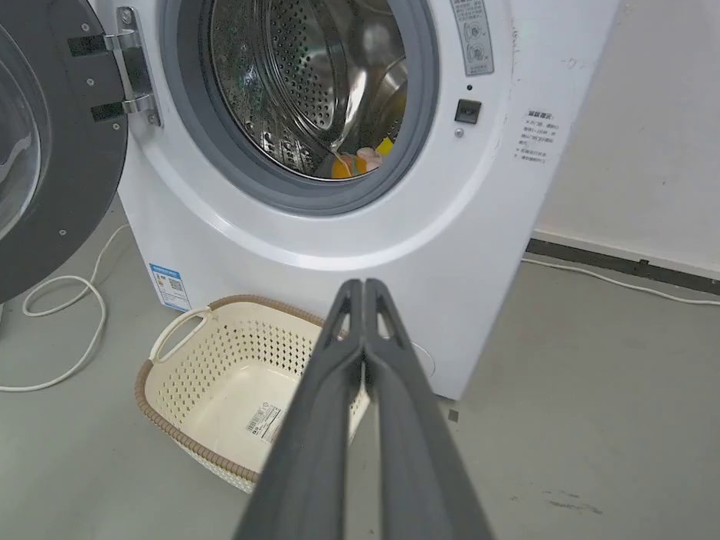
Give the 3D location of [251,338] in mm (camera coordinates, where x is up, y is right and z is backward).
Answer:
(-121, -194, -663)

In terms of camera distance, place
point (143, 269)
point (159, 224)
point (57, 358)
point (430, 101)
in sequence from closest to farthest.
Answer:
point (430, 101) < point (159, 224) < point (57, 358) < point (143, 269)

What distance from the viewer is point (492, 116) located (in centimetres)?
37.2

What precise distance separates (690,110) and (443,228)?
2.233ft

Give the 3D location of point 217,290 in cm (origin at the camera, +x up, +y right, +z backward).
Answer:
(-3.7, -25.6, -66.7)

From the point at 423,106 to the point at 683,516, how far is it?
69.8cm

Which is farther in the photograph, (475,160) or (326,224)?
(326,224)

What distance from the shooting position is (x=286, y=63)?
78.5cm

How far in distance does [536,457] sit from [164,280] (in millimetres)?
725

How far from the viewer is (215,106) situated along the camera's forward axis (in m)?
0.521

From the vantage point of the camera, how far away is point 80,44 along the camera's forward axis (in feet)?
1.305

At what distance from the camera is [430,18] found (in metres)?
0.343

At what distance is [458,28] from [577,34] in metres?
0.100

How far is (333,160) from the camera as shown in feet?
2.608

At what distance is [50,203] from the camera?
44.2 cm

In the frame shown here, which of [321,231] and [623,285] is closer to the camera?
[321,231]

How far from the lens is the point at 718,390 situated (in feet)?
2.330

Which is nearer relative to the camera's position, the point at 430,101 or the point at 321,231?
the point at 430,101

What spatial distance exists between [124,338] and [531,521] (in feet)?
2.561

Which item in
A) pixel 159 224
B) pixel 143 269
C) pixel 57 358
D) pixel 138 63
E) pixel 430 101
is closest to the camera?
pixel 430 101

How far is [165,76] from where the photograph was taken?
1.521 feet

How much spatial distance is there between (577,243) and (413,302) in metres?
0.654

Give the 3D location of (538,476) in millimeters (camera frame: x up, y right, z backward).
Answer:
(-322, 279, -580)
